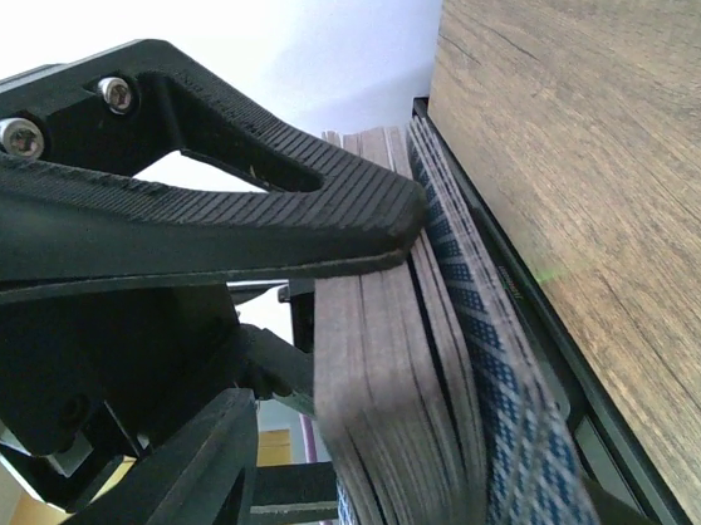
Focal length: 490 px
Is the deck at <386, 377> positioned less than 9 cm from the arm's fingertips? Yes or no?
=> Yes
